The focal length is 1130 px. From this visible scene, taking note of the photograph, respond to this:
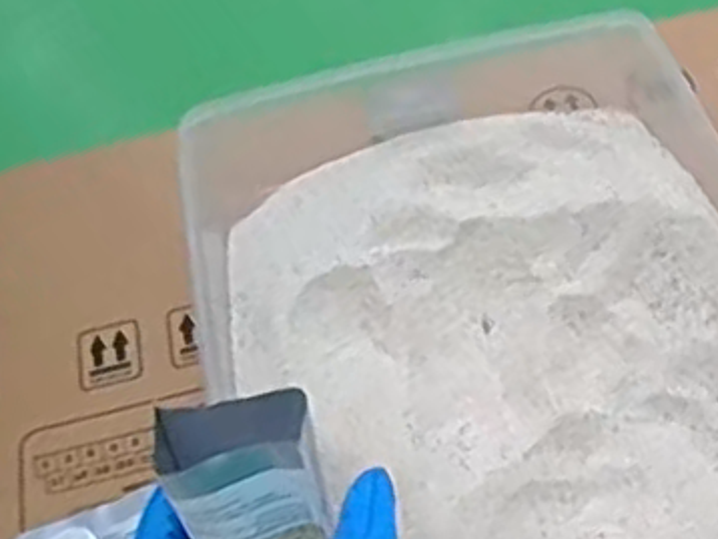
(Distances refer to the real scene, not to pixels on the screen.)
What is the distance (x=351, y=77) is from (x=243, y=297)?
0.159 m

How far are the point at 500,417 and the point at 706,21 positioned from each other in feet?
1.099

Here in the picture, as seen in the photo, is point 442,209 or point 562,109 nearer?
point 442,209

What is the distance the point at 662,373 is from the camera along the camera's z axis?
569 millimetres

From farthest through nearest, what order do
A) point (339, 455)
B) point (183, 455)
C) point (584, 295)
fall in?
point (584, 295), point (339, 455), point (183, 455)

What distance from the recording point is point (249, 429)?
0.344 m

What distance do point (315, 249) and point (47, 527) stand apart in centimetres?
19.8

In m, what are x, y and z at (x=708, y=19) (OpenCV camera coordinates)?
(0.232, -0.167, 0.734)

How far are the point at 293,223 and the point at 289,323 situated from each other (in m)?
0.089

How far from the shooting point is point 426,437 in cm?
54.9

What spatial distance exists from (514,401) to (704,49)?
0.983 feet

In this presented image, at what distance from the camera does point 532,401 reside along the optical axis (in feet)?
1.867

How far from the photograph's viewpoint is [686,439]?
1.809 feet

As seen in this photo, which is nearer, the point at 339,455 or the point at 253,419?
the point at 253,419

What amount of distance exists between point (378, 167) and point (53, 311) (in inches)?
8.14

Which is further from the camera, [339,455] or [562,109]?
[562,109]

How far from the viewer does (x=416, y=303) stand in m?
0.612

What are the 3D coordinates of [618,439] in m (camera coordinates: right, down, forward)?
(0.130, 0.085, 0.553)

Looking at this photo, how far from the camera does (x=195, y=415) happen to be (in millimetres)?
354

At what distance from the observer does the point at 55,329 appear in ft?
2.220

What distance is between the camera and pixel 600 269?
1.995 ft

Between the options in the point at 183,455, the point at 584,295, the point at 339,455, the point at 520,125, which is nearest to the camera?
the point at 183,455

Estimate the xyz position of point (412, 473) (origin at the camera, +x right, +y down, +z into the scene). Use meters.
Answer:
(0.025, 0.095, 0.524)
